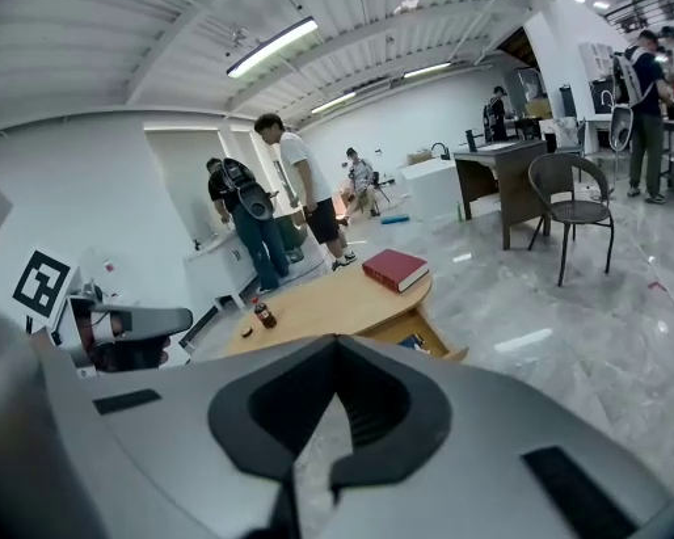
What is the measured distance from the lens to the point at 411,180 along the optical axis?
2.114m

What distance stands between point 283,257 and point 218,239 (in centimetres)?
79.6

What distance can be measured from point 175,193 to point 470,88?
6.480 meters

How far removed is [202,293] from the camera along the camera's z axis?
2.189 meters

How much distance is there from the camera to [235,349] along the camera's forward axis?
2.774 feet

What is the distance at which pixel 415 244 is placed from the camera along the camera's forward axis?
1.958m

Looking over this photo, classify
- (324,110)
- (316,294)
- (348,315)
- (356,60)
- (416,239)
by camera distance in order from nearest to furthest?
(348,315) < (316,294) < (416,239) < (356,60) < (324,110)

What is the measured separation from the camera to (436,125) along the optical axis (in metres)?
3.859

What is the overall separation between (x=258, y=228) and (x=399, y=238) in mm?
1607

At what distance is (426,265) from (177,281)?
243.8 centimetres

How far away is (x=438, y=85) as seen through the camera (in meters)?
3.284

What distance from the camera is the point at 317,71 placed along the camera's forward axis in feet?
8.603

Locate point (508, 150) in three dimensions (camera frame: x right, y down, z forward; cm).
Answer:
(113.3, -74.3, 90.6)

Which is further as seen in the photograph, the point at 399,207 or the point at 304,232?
the point at 304,232

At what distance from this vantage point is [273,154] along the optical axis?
4310 mm

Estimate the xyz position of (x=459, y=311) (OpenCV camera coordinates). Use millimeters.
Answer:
(729, 269, 1084)

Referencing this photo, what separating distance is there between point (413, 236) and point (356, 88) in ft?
14.397

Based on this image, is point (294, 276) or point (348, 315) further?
point (294, 276)

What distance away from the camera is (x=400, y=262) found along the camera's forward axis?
856mm

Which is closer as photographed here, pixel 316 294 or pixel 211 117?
pixel 316 294

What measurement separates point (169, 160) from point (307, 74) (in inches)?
112.66

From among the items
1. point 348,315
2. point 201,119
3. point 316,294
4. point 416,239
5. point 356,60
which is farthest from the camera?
point 356,60

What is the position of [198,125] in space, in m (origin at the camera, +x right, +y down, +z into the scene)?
(-2.224, -2.192, 2.260)
